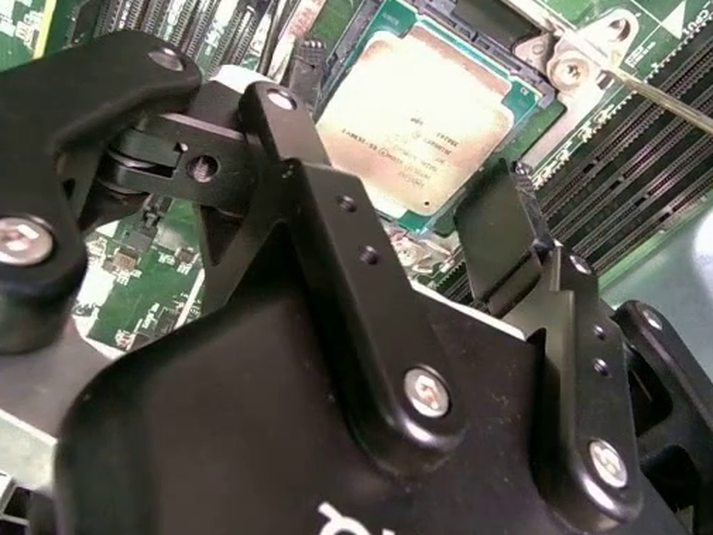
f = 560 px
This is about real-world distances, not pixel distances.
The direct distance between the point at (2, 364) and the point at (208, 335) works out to 2 centimetres.
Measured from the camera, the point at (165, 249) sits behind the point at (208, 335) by 11 centimetres.
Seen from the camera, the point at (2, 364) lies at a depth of 6 centimetres.
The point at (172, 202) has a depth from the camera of 17 centimetres.
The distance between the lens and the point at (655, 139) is 14 centimetres.
